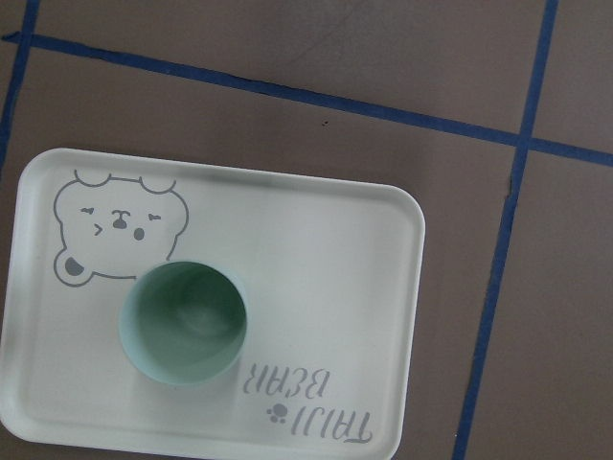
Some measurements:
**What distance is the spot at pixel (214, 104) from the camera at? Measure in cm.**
Around 34.3cm.

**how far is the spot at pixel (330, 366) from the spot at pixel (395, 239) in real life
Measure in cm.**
Around 11.1cm.

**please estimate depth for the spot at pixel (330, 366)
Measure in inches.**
Around 13.6in.

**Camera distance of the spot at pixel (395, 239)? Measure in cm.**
Around 34.6cm.

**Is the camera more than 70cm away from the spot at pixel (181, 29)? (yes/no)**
No.

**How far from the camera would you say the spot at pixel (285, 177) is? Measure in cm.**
Around 34.1cm.

